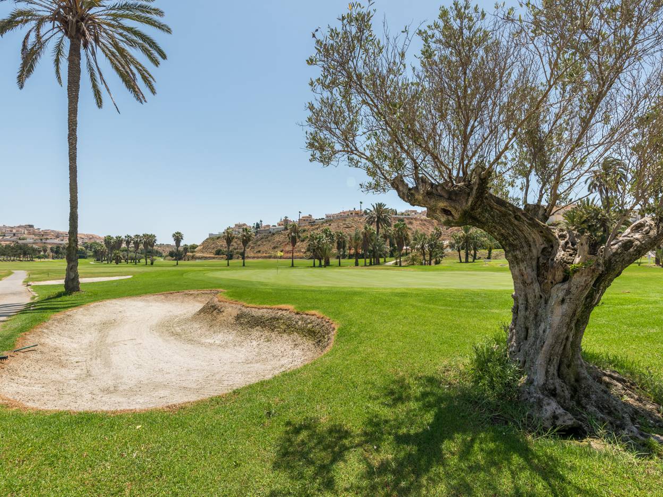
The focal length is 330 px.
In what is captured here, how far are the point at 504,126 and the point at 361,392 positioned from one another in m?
7.14

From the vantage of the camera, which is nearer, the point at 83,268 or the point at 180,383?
the point at 180,383

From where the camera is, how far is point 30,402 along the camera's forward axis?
9.13m

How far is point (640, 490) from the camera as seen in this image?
4365 millimetres

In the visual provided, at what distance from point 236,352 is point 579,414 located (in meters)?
12.7

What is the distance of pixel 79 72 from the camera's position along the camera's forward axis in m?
22.8

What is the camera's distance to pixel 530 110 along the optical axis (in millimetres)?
7131

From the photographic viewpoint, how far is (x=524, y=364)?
23.9 feet

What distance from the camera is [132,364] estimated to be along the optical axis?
520 inches

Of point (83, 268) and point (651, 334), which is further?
point (83, 268)

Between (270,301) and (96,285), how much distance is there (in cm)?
2122

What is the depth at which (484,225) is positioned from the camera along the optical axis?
23.2 ft

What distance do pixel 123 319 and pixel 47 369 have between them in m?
7.68

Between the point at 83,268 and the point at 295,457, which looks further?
the point at 83,268

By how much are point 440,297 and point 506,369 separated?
11129 mm

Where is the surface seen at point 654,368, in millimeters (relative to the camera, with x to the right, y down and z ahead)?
(8758, 3254, 8391)

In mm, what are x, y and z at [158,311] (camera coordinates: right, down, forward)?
(-11279, 4138, 21911)

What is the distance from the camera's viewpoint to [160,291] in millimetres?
26367

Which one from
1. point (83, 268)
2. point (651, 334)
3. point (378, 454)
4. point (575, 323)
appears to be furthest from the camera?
point (83, 268)

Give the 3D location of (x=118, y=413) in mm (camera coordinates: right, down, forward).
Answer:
(-5041, 3922, 7997)

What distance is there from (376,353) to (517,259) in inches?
214

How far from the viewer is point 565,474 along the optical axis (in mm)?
4779

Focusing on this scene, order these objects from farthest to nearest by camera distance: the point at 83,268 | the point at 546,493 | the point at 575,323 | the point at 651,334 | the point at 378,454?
the point at 83,268
the point at 651,334
the point at 575,323
the point at 378,454
the point at 546,493
